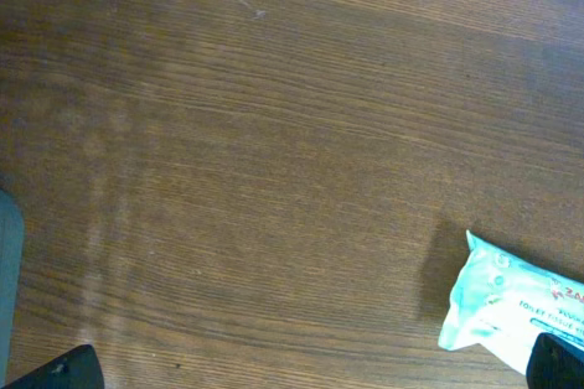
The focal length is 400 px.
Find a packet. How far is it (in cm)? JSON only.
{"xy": [516, 301], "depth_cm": 26.2}
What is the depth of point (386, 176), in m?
0.30
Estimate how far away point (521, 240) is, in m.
0.30
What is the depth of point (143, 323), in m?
0.28
